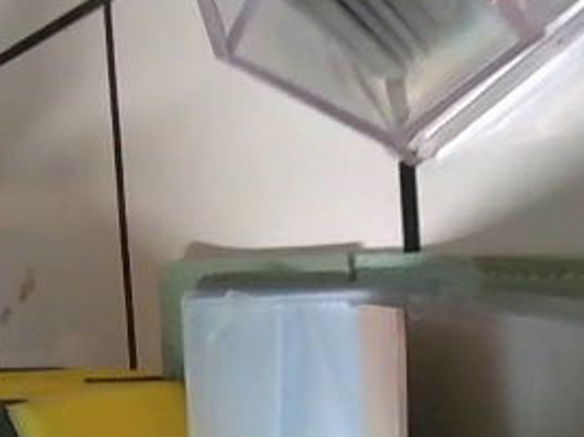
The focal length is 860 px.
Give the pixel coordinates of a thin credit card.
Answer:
(383, 427)

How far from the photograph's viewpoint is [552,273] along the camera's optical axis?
0.117 metres

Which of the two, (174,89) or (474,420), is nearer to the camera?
(474,420)

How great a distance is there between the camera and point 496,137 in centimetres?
12.6

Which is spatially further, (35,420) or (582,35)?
(35,420)

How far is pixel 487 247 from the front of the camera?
0.418ft

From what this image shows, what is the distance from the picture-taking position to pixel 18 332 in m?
0.276

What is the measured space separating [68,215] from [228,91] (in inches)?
3.27

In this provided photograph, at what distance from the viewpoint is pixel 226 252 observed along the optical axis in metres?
0.183

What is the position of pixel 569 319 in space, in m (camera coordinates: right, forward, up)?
(0.035, 0.104, -0.013)

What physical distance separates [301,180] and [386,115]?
26 mm

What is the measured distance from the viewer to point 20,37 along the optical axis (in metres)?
0.267

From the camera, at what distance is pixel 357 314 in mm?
133

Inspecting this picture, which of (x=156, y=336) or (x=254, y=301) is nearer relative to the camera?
(x=254, y=301)

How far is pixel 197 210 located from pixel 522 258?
3.49 inches

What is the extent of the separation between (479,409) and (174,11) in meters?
0.122

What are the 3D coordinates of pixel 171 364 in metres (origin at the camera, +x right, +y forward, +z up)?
(-0.027, 0.200, -0.034)

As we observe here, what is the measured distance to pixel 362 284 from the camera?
141mm
